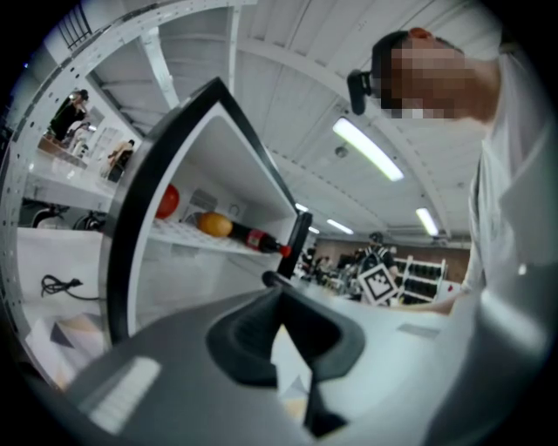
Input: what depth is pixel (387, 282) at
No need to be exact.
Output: Estimated at 8 in.
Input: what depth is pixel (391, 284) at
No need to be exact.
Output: Estimated at 8 in.
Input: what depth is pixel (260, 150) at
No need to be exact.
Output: Estimated at 7 in.
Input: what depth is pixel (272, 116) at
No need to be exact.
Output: Estimated at 68 in.
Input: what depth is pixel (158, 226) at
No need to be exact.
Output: Estimated at 6 in.
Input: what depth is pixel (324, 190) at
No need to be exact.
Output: Estimated at 120 in.
